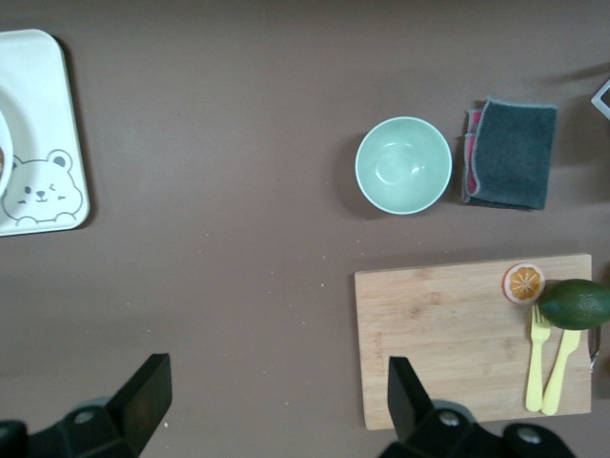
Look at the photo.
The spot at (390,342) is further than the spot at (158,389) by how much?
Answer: about 389 mm
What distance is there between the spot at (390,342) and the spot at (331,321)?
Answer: about 89 mm
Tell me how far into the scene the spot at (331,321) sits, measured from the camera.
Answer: about 539 mm
